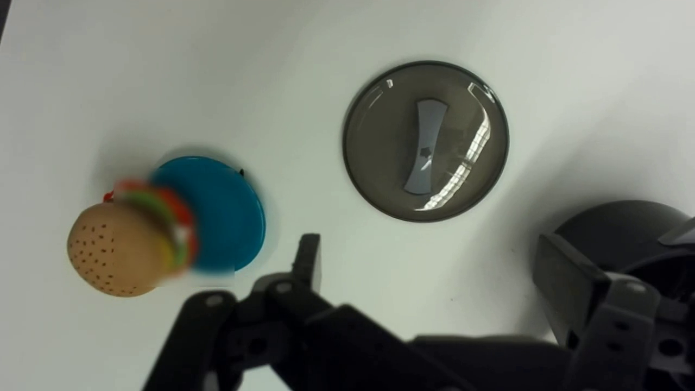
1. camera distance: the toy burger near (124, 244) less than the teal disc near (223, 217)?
Yes.
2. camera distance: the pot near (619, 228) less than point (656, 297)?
No.
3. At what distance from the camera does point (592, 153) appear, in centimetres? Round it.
28 centimetres.
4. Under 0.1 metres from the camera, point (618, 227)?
No.
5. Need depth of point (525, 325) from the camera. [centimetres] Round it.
33 centimetres.
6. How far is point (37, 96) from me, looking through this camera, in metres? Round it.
0.30 metres.
